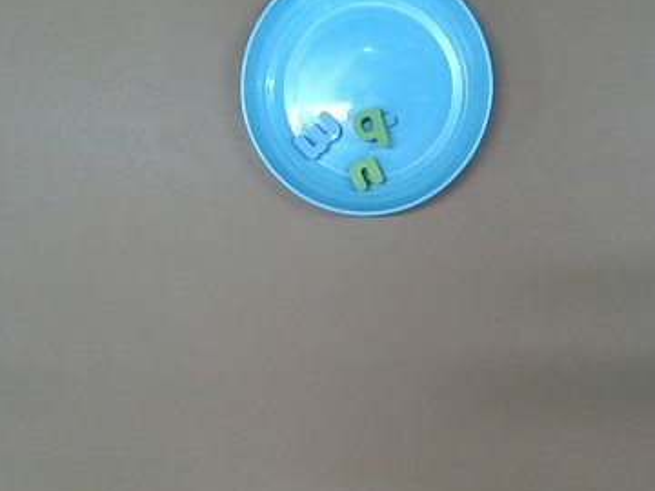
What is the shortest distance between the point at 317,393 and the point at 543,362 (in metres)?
0.197

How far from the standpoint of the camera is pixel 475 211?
23.02 inches

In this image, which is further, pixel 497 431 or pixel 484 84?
pixel 497 431

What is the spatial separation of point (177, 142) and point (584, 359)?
39.2cm

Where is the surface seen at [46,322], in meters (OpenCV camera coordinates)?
(-0.249, 0.070, 0.638)

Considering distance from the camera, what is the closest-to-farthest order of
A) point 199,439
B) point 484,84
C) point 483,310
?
point 484,84 → point 483,310 → point 199,439

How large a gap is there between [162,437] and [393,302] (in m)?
0.242

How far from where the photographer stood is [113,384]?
25.04 inches

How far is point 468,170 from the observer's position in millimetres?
583

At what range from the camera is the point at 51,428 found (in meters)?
0.647

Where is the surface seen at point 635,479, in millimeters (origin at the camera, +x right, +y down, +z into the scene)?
(270, 205, 588)

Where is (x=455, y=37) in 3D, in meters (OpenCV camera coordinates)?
(0.102, -0.164, 0.562)

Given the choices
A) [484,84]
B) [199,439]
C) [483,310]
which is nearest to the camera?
[484,84]

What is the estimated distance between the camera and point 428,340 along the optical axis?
59.9cm

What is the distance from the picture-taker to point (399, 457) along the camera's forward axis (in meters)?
0.611

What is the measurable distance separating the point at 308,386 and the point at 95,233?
0.227m

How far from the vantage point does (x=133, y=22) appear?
0.605m

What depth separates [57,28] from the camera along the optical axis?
613 millimetres

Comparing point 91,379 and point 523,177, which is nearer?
point 523,177

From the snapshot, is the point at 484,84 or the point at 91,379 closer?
the point at 484,84

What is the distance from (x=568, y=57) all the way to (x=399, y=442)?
0.354 metres

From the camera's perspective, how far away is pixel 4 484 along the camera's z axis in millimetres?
657

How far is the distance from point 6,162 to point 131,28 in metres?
0.160
